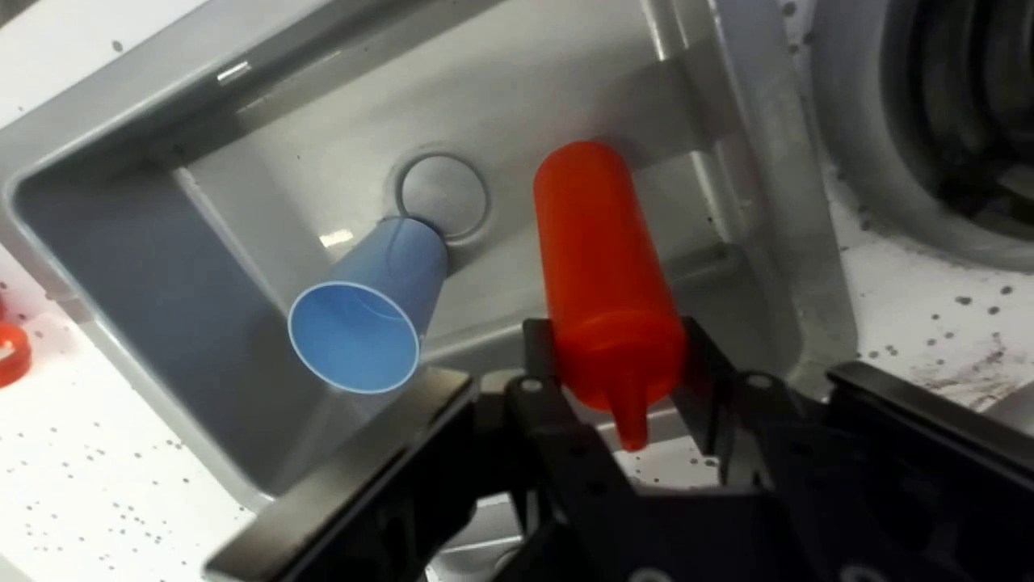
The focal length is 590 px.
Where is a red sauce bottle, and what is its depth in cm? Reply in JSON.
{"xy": [594, 235], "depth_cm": 17.2}
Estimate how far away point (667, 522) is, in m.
0.088
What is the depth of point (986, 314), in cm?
17.6
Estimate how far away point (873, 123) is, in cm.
14.4
